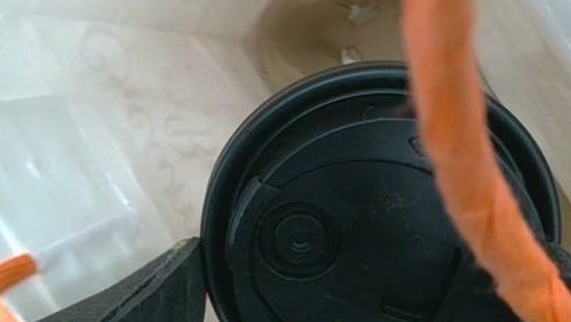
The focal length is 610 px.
Prompt: Now find how far the point at x=345, y=277 is from the point at x=310, y=241. Report lengths in centimeters.
Response: 1.1 cm

Prompt: Range to the point at x=317, y=176?
Options: 12.8 cm | 6.5 cm
Response: 12.8 cm

Prompt: Find the distance between the point at x=345, y=277 and the camera.
Options: 13.2 cm | 7.9 cm
Response: 13.2 cm

Prompt: What's the range from the camera to the point at x=310, y=241?
Options: 25.2 cm | 13.1 cm
Response: 13.1 cm

Prompt: If I'm looking through this camera, how far away is the point at x=415, y=124?
Options: 18.4 cm | 12.4 cm | 40.4 cm | 27.2 cm
Response: 12.4 cm

